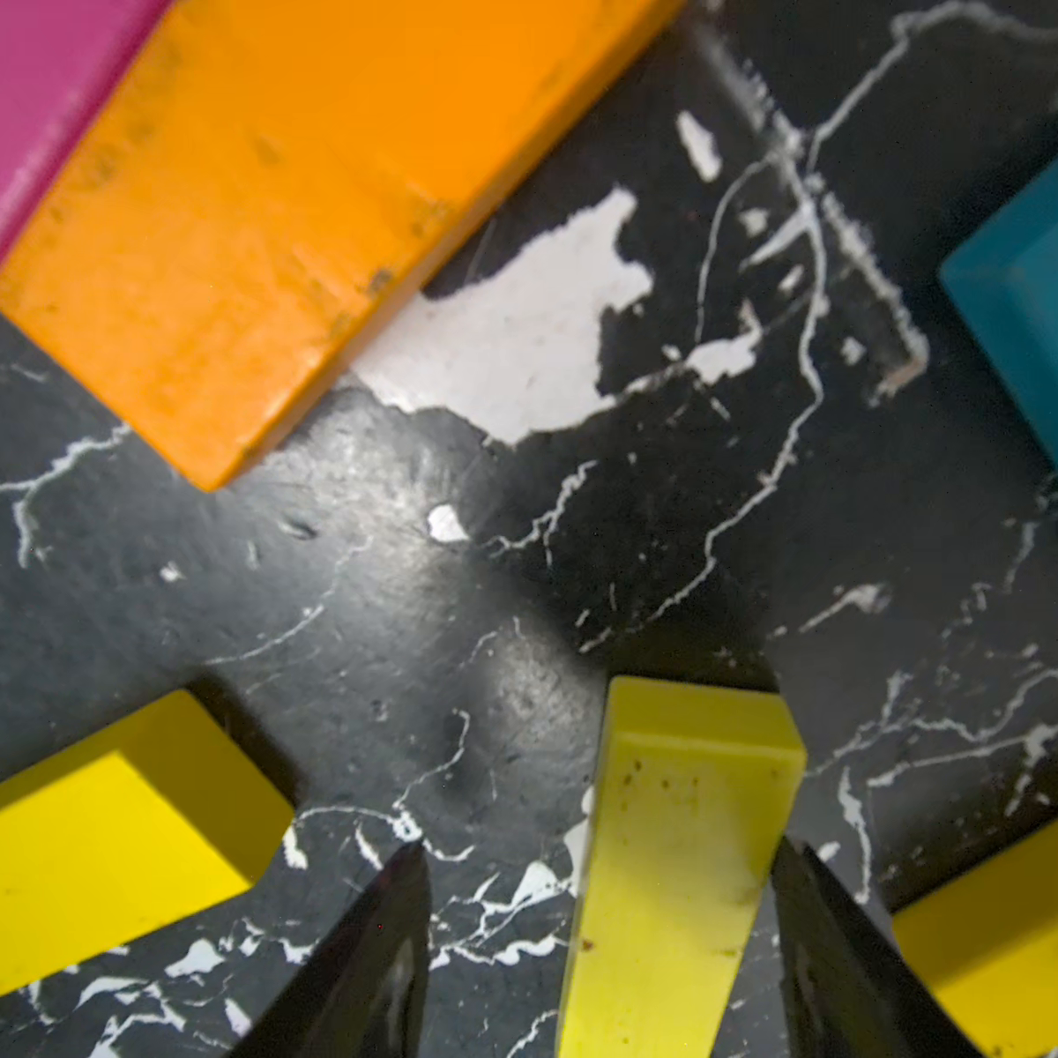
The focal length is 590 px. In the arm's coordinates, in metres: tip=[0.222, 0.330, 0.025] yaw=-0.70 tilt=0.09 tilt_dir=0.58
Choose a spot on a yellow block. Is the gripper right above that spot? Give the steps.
Yellow block: pixel (704, 755)
Where the gripper would land: (611, 874)
Error right in the picture ≈ 0.013 m
Error up in the picture ≈ 0.024 m
Picture right, in the arm's axes = (cos(yaw), sin(yaw)) = (cos(-0.70), sin(-0.70)) = (0.765, -0.644)
Picture up, in the arm's axes = (-sin(yaw), cos(yaw)) = (0.644, 0.765)
Move = error right × picture right + error up × picture up = 0.013 × (0.765, -0.644) + 0.024 × (0.644, 0.765) = (0.025, 0.010) m
Target = tip + move = (0.222, 0.330) + (0.025, 0.010) = (0.247, 0.340) m
Length of the move = √(0.025² + 0.010²) = 0.027 m
Lined up (within 0.02 m)? 0.027 ≥ 0.02, so no
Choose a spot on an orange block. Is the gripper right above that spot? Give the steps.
Orange block: pixel (305, 145)
Where the gripper would land: (611, 874)
Error right in the picture ≈ -0.030 m
Error up in the picture ≈ 0.093 m
Picture right, in the arm's axes = (cos(yaw), sin(yaw)) = (cos(-0.70), sin(-0.70)) = (0.765, -0.644)
Picture up, in the arm's axes = (-sin(yaw), cos(yaw)) = (0.644, 0.765)
Move = error right × picture right + error up × picture up = -0.030 × (0.765, -0.644) + 0.093 × (0.644, 0.765) = (0.037, 0.090) m
Target = tip + move = (0.222, 0.330) + (0.037, 0.090) = (0.259, 0.420) m
Length of the move = √(0.037² + 0.090²) = 0.097 m
Lined up (within 0.02 m)? 0.097 ≥ 0.02, so no
